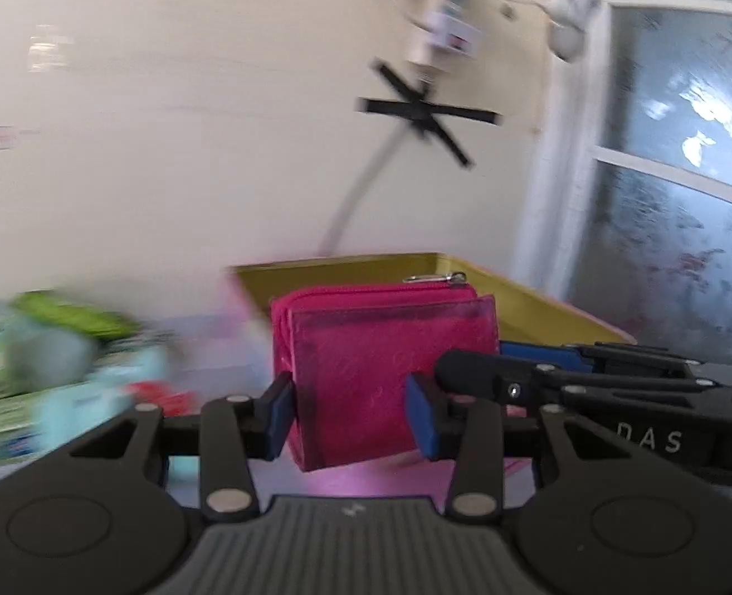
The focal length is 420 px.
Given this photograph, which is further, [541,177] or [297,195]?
[541,177]

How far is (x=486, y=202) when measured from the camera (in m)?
0.57

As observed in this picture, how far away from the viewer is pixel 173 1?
28.5 centimetres

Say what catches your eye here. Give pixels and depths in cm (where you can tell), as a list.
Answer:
- teal plush toy (100,395): 17.1 cm
- magenta zip wallet (390,350): 13.4 cm
- frosted window (696,177)

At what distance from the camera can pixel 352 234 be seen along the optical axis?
485 millimetres

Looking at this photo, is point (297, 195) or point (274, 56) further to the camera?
point (297, 195)

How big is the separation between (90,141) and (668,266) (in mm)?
710

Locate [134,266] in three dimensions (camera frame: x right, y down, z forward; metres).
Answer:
(-0.236, -0.030, 0.375)

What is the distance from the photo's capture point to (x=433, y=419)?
0.10 m

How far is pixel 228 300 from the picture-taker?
37.1cm

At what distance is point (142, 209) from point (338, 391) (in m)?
0.33

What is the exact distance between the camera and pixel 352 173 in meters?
0.45

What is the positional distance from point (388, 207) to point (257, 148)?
0.17 metres

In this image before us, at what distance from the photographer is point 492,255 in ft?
2.03

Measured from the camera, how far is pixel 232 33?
0.33m

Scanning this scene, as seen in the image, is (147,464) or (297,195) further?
(297,195)

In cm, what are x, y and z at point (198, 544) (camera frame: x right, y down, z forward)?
(-2.4, 3.7, 5.0)

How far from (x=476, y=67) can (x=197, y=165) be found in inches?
14.65
